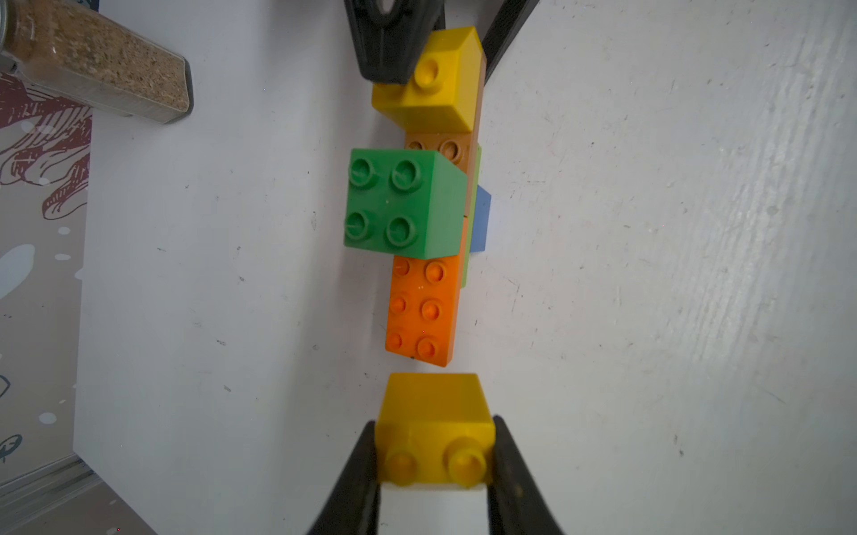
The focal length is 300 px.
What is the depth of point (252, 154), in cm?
24.9
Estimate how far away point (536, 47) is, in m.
0.17
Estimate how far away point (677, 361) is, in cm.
14.9
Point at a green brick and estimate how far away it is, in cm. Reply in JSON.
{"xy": [406, 186], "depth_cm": 8.9}
